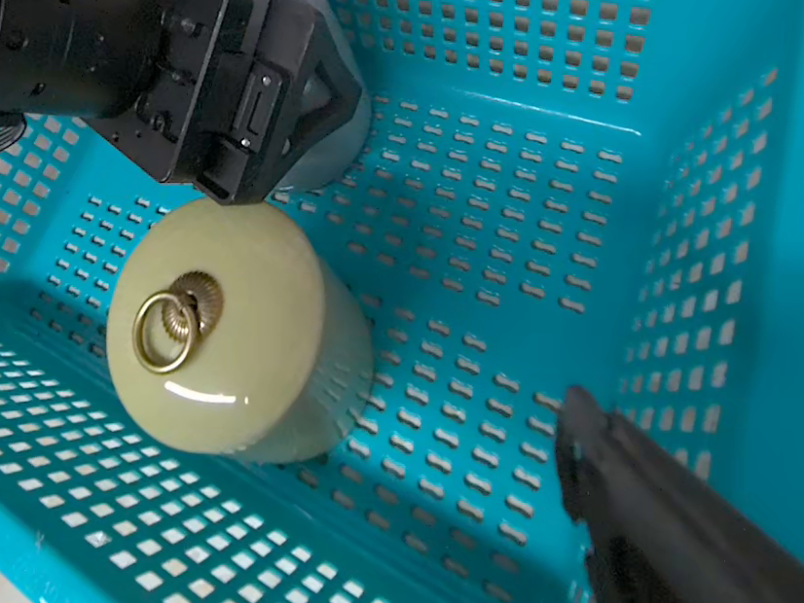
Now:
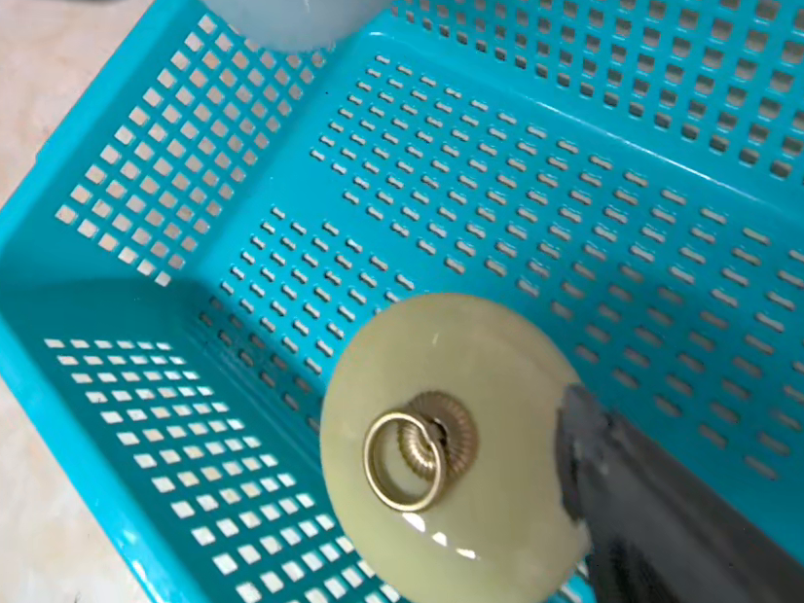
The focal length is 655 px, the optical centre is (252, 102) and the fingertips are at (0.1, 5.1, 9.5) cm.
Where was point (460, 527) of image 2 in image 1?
[216, 376]
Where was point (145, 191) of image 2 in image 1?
out of view
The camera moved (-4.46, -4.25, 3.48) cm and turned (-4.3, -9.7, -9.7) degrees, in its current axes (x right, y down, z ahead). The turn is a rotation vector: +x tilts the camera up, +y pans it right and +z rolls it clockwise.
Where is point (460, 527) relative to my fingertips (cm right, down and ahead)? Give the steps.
Same point in image 1: (216, 376)
Lens distortion: small
Without the rotation = (216, 376) rotated by (4.3, 9.7, 9.7) degrees = (286, 319)
Shift in y = 319 - 527 = -208 px
Pixels from centre = 319 - 102 = 217 px
Depth = (focal length · move down - pixels from centre · move ahead) / shift = (655 · (-4.25) - 217 · 3.48) / (-208) = (-2783.75 - 755.16) / (-208) = -3538.91 / (-208) = 17.0 cm
Right of the camera ≈ 5.4 cm
Down from the camera ≈ 10.3 cm
From the fingertips = (right, down, depth) - fingertips = (5.4, 10.3, 17.0) - (0.1, 5.1, 9.5) = (5.3, 5.2, 7.5) cm
Would the fingertips close on that exact spot? no
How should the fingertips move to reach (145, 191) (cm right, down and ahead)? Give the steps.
Same point in image 1: out of view, so can't triangulate
Depth by eye ≈ 31.8 cm
Right of the camera ≈ -5.2 cm
Down from the camera ≈ 4.0 cm
From the fingertips = (right, down, depth) - fingertips = (-5.2, 4.0, 31.8) - (0.1, 5.1, 9.5) = (-5.3, -1.1, 22.3) cm
Would the fingertips close on that exact spot? no
